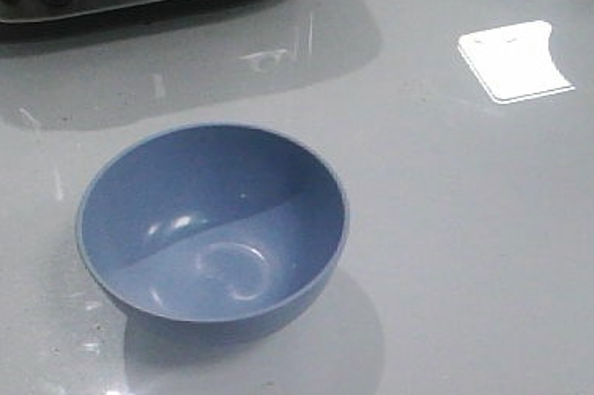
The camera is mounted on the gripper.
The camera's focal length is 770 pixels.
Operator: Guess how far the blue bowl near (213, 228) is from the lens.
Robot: 44.2 centimeters or so.
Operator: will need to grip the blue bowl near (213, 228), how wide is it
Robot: That'd be about 13.1 centimeters.
